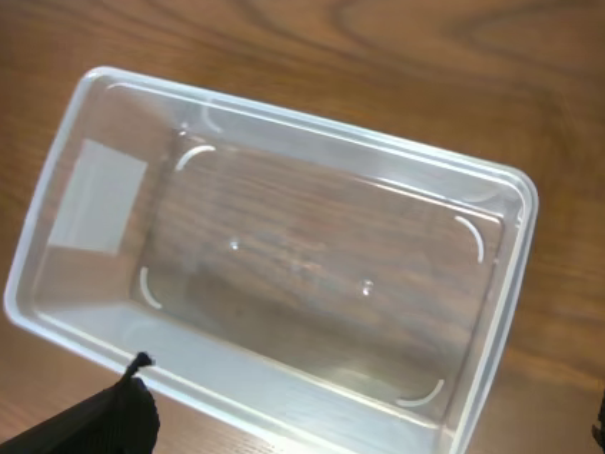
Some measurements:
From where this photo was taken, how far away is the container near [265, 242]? About 381 millimeters.
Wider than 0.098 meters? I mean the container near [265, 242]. Yes
